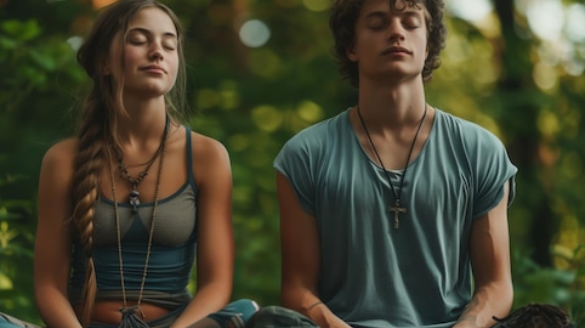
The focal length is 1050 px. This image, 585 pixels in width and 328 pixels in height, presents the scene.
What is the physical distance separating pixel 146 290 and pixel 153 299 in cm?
4

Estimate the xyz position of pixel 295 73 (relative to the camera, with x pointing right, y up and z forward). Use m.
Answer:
(0.03, 0.76, 8.77)

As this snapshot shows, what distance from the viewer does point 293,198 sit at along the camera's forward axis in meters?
3.63

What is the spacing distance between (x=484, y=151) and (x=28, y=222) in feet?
11.6

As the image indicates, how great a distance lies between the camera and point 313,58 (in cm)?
846

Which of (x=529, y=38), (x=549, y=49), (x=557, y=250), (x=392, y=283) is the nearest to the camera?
(x=392, y=283)

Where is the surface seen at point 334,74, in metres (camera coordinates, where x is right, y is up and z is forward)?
(0.32, 0.69, 8.15)

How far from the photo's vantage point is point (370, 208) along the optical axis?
3.58 metres

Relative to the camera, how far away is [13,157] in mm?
7494

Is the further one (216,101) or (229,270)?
(216,101)

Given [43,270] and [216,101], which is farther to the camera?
[216,101]

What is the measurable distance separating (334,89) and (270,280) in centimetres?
169

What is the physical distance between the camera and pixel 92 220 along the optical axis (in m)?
3.55

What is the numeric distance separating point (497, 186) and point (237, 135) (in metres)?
5.74

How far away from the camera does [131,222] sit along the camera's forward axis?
3573mm

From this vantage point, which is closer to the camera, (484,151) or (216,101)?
(484,151)

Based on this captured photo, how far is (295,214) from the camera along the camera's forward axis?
3628 mm

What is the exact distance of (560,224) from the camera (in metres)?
9.96

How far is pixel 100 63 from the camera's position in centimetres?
373

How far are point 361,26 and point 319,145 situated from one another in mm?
439

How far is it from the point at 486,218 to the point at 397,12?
76 centimetres

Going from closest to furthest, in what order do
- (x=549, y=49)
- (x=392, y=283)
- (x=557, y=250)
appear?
(x=392, y=283) < (x=557, y=250) < (x=549, y=49)

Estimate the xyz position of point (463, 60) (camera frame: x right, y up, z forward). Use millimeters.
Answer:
(2214, 1348, 13655)
